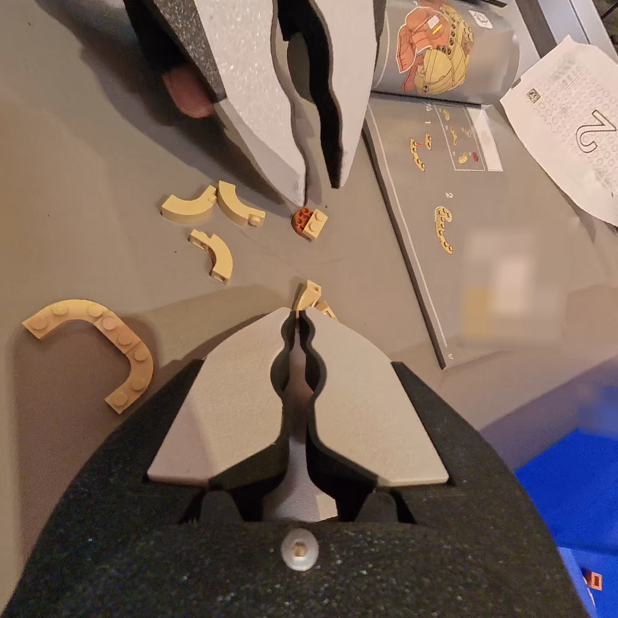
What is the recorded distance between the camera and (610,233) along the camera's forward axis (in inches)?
12.22

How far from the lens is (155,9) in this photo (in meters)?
0.10

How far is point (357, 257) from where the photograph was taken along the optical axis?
184 millimetres

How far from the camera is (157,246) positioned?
141 mm

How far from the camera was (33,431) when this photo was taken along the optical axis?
0.339 feet

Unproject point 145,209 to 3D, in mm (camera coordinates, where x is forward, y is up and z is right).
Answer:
(144, 44, -75)

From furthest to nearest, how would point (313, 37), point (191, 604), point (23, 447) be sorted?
point (313, 37) → point (23, 447) → point (191, 604)

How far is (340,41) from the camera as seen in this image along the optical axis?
0.13 m

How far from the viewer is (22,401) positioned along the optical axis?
10.5cm

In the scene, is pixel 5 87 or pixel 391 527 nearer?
pixel 391 527

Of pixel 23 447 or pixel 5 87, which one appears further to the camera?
pixel 5 87

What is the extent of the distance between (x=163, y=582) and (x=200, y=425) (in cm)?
3.3

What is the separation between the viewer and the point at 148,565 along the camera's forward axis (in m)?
0.04

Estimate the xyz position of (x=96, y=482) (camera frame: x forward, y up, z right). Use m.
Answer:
(0.058, -0.035, -0.042)

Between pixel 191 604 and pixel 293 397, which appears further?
pixel 293 397

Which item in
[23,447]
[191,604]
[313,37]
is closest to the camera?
[191,604]

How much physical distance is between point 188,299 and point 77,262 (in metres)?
0.04

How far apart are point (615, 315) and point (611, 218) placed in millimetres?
82

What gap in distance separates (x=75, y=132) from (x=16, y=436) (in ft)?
0.42

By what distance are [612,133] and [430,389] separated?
394 millimetres

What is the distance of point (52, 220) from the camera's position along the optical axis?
0.13 m

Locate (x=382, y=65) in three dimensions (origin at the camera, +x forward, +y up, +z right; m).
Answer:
(0.197, 0.140, 0.042)

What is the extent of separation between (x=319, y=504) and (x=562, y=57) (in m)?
0.44
